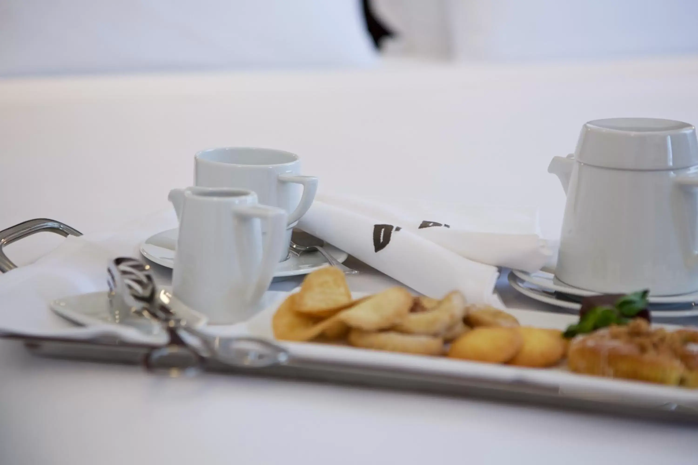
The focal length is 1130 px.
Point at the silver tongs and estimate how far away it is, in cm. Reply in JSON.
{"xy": [178, 328], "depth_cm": 61.9}
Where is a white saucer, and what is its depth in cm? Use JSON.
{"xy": [284, 269], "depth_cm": 78.9}
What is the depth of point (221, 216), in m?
0.681
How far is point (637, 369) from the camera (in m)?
0.590
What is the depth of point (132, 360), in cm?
63.0
